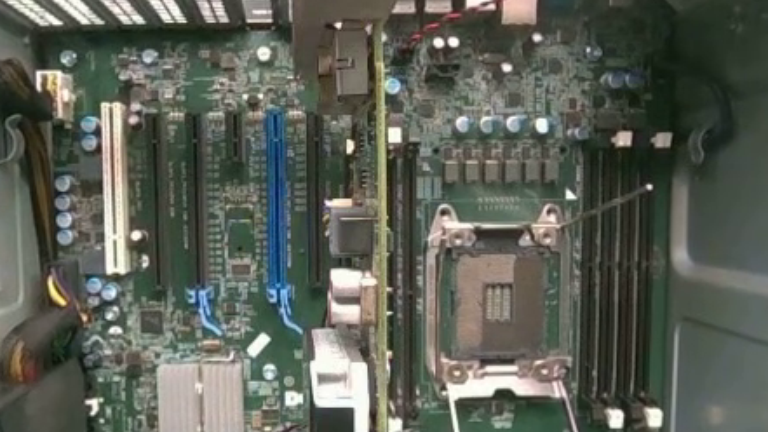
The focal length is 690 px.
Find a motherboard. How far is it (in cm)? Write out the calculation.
Position in the image: (213, 197)
Edge pixels: (61, 251), (664, 251)
Span in the image = 664 - 61 = 603 px
Physical span ≈ 31.7 cm
Depth = focal length × physical span / span in the image = 690 × 31.7 / 603 = 36.3 cm
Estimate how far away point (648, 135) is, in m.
0.34
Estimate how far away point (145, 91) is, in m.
0.35
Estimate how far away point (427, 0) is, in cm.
33.5
